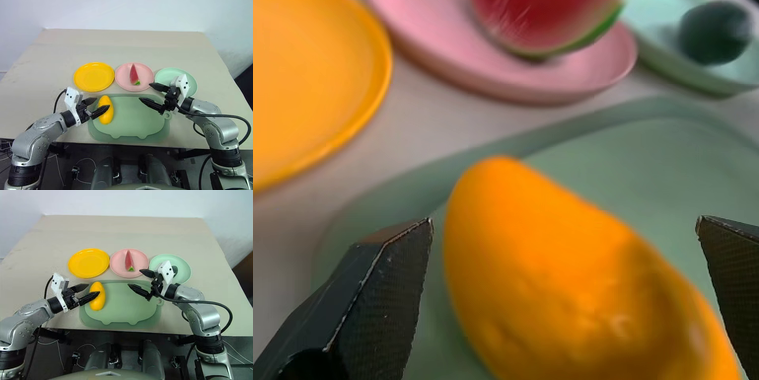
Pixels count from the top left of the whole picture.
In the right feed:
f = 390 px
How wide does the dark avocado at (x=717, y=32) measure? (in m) 0.063 m.
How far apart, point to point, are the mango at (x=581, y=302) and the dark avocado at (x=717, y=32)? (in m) 0.327 m.
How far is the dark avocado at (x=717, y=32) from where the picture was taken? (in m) 0.333 m.
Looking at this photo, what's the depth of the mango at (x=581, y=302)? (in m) 0.095 m.
